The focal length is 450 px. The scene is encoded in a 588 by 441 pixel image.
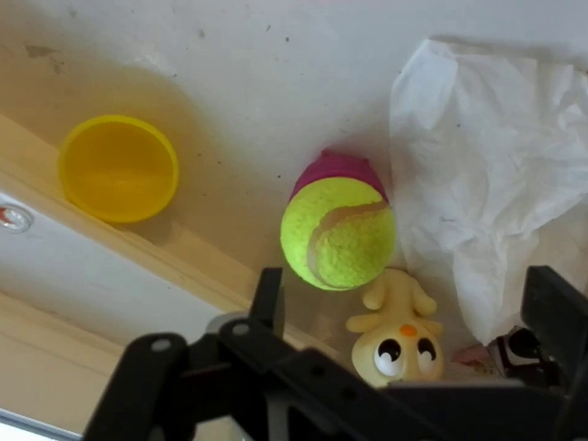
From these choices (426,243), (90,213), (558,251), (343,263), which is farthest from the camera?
(426,243)

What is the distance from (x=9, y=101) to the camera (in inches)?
10.59

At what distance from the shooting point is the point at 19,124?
0.914 feet

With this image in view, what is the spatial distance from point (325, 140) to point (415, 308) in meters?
0.138

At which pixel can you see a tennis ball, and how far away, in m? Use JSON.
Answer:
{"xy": [338, 236], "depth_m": 0.219}

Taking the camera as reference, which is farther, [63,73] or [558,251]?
[558,251]

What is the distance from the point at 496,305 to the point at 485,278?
0.018 meters

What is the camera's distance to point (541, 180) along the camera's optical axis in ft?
0.822

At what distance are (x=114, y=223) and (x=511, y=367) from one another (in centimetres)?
28.1

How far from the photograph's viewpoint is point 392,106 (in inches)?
9.76

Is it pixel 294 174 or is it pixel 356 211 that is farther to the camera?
pixel 294 174

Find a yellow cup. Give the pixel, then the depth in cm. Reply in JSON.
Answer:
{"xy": [118, 169], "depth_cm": 27.3}

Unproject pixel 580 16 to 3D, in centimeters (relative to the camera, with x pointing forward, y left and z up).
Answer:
(20.7, -13.7, 9.7)

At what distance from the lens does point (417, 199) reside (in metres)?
0.288

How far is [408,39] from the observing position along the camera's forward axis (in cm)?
22.3

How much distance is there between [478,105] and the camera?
0.230 meters

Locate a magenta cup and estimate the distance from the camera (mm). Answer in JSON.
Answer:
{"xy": [337, 166], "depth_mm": 252}

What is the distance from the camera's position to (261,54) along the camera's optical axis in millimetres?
236

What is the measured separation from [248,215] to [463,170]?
145mm

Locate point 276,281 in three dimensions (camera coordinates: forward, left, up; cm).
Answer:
(14.5, 0.5, -2.0)
